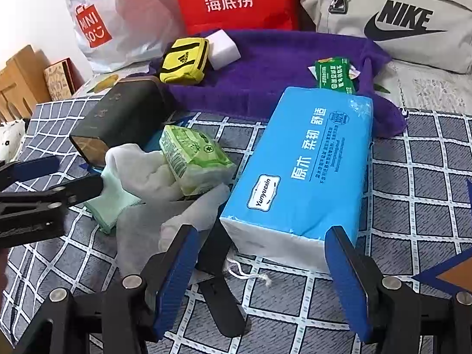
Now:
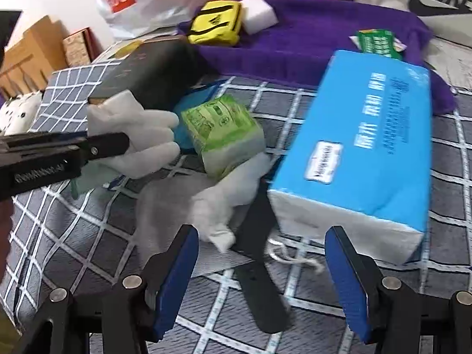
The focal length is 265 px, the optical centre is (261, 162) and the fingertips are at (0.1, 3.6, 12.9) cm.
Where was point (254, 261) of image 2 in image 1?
[215, 277]
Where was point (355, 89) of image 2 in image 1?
[297, 124]
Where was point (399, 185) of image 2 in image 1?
[329, 209]
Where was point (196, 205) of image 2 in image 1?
[166, 231]
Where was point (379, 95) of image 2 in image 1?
[317, 130]
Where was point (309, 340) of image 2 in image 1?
[264, 342]
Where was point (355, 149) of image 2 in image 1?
[291, 181]
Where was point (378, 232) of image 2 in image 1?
[312, 250]
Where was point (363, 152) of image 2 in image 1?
[298, 182]
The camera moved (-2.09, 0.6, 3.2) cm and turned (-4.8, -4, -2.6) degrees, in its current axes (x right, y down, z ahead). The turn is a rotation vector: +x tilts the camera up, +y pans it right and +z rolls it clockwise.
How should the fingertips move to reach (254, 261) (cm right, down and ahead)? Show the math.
Same point in image 1: (215, 277)
Lens distortion: too large to triangulate
Depth ~ 16.6 cm
Right of the camera ~ -0.5 cm
Down from the camera ~ 6.4 cm
Offset = (right, down, depth) - fingertips = (-0.5, 6.4, 16.6) - (0.1, 3.6, 12.9) = (-0.6, 2.8, 3.7) cm
Between the fingers? no
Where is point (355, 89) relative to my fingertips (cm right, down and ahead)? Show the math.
Same point in image 1: (297, 124)
Lens distortion: too large to triangulate
Depth ~ 17.5 cm
Right of the camera ~ 6.6 cm
Down from the camera ~ -5.2 cm
Offset = (right, down, depth) - fingertips = (6.6, -5.2, 17.5) - (0.1, 3.6, 12.9) = (6.5, -8.8, 4.6) cm
Between the fingers? no
